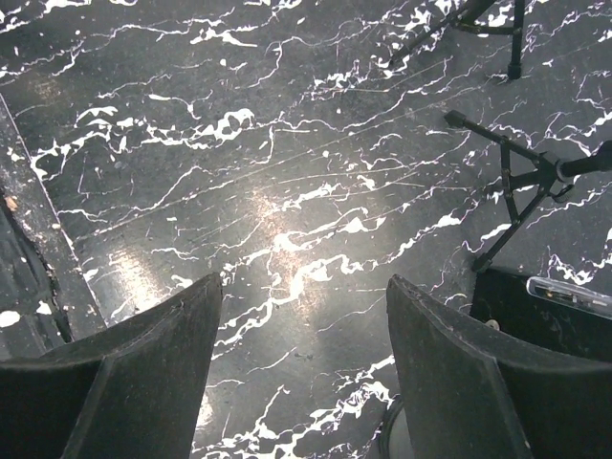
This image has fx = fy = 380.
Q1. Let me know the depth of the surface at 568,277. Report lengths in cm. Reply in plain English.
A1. The surface at 568,277 has a depth from the camera of 44.8 cm.

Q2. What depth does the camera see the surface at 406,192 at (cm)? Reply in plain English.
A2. The surface at 406,192 has a depth from the camera of 40.7 cm.

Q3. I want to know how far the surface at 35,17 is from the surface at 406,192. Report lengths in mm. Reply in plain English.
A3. The vector from the surface at 35,17 to the surface at 406,192 has a length of 393 mm.

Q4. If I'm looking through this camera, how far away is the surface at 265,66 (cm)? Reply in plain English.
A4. The estimated depth of the surface at 265,66 from the camera is 38.1 cm.

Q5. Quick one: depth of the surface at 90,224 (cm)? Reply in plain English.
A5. Looking through the camera, the surface at 90,224 is about 33.9 cm away.

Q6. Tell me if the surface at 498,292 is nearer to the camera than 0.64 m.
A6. yes

